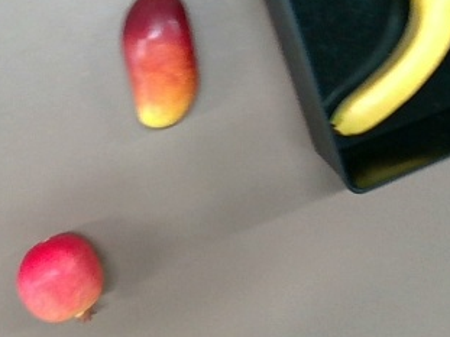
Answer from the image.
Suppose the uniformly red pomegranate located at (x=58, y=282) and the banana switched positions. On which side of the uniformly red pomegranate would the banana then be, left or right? Left.
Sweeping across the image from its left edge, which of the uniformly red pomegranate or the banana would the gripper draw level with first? The uniformly red pomegranate.
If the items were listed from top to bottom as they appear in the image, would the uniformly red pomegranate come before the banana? No.
